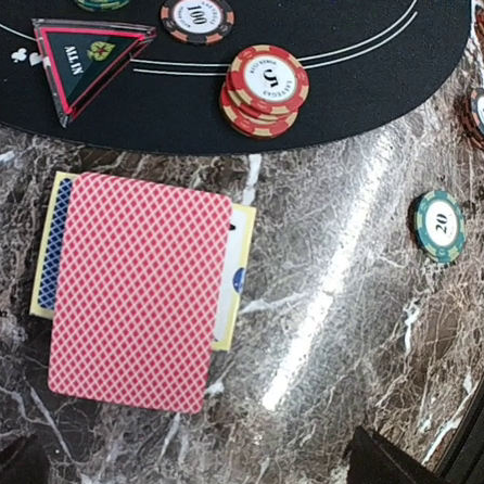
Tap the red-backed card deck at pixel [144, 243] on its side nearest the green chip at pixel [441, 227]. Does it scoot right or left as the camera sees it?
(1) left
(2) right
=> (1)
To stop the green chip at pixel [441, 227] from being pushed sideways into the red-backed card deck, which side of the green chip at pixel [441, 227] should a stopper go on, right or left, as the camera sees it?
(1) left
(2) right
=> (1)
